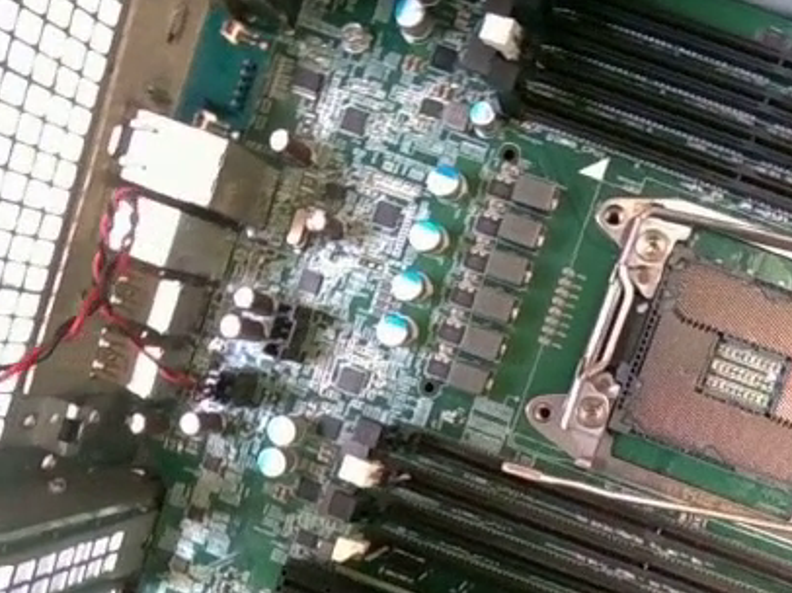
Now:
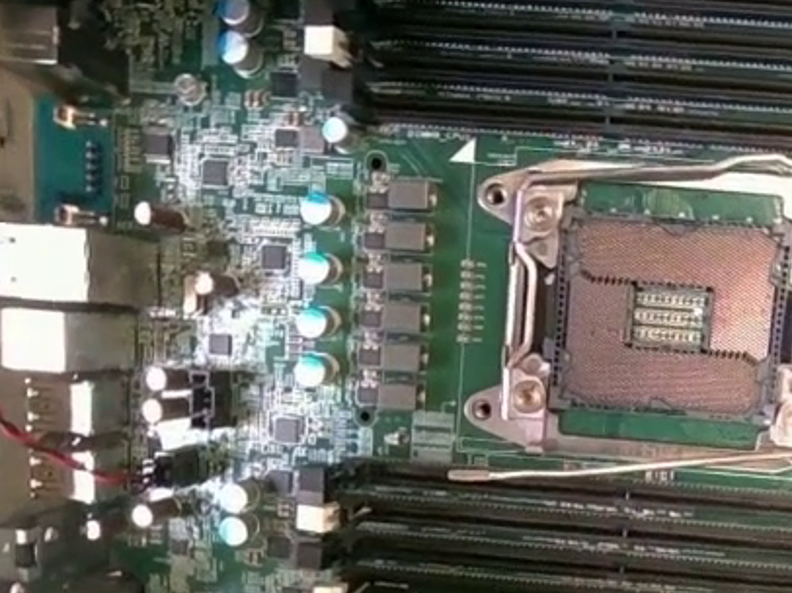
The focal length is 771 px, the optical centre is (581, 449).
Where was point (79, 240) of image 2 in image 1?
[218, 149]
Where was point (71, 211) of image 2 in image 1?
[208, 119]
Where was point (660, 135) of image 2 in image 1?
[782, 204]
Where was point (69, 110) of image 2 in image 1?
[236, 26]
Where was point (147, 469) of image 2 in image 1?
[210, 379]
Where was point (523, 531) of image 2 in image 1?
[549, 538]
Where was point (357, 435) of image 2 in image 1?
[416, 404]
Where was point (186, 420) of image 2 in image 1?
[259, 343]
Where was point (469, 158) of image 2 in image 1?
[597, 175]
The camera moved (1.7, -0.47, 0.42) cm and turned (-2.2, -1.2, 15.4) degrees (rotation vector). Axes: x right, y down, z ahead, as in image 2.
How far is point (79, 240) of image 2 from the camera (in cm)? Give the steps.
In image 1: (218, 149)
Lens distortion: too large to triangulate
Depth by eye ≈ 17.6 cm
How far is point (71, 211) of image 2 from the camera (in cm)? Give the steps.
In image 1: (208, 119)
Lens distortion: too large to triangulate
Depth by eye ≈ 19.7 cm
